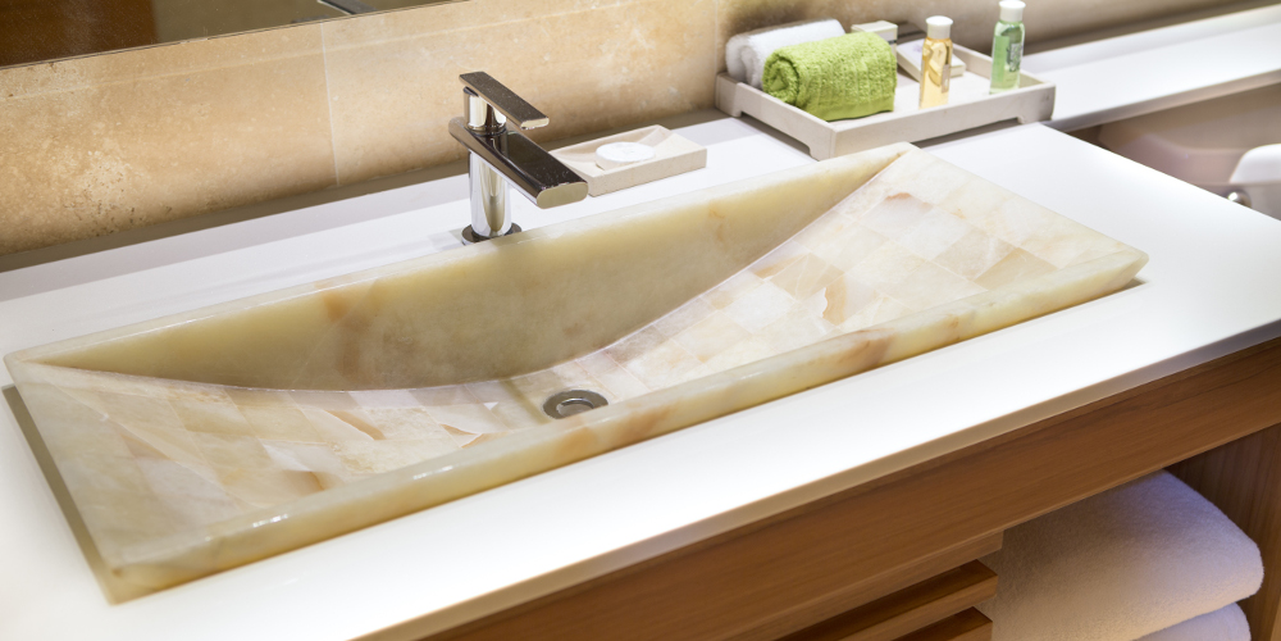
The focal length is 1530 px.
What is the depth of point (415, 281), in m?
1.200
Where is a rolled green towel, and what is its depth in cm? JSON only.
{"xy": [835, 76], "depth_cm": 143.5}
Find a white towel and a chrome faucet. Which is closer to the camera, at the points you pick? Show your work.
White towel: pixel (767, 42), depth ≈ 148.0 cm
Chrome faucet: pixel (506, 158), depth ≈ 119.8 cm
Depths: 119.8 < 148.0
Closer to the camera: chrome faucet
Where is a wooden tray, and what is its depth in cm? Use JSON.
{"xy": [903, 113], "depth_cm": 144.1}
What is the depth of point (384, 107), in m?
1.378
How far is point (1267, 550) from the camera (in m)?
1.341
